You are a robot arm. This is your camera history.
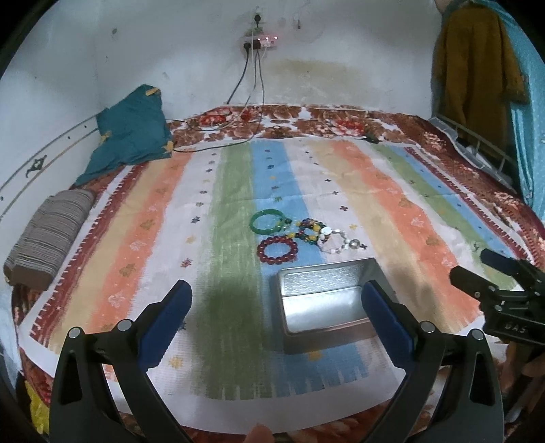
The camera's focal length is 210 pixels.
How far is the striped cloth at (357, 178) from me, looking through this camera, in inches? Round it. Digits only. 22
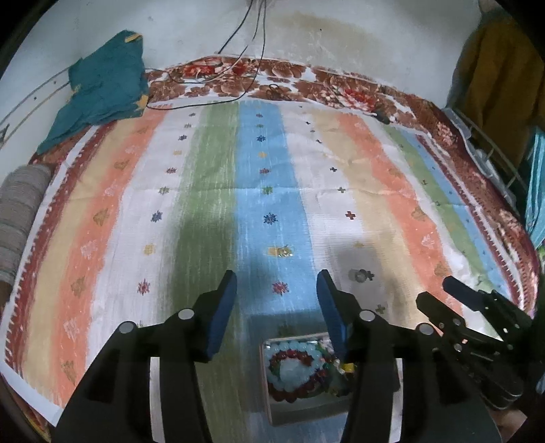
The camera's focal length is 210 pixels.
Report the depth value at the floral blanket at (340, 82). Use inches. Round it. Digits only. 29
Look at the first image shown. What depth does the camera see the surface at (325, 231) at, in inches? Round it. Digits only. 16
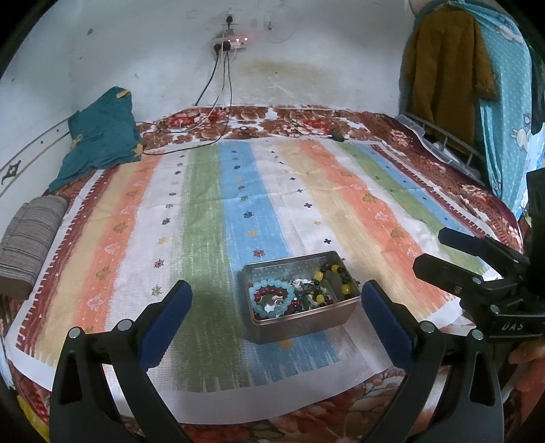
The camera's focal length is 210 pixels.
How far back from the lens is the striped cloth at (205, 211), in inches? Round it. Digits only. 18
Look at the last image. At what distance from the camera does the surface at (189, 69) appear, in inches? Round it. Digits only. 31
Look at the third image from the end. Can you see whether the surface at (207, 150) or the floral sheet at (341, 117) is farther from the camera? floral sheet at (341, 117)
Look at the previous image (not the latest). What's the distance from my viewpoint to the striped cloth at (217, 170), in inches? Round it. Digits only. 15
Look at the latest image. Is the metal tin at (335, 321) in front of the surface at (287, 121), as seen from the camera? Yes
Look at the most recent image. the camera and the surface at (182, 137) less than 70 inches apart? Yes
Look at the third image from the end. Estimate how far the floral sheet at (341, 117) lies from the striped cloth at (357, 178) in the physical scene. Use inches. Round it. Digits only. 22
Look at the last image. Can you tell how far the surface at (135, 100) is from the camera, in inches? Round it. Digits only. 31
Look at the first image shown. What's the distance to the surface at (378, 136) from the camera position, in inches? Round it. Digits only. 34
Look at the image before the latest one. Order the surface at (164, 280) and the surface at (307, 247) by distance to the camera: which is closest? surface at (164, 280)
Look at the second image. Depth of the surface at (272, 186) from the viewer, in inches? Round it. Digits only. 15
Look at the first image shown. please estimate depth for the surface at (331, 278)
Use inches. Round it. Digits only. 11
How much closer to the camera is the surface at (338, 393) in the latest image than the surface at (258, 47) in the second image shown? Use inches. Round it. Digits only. 19
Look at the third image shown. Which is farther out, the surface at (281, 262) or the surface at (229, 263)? surface at (229, 263)
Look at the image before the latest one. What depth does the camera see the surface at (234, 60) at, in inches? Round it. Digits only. 27
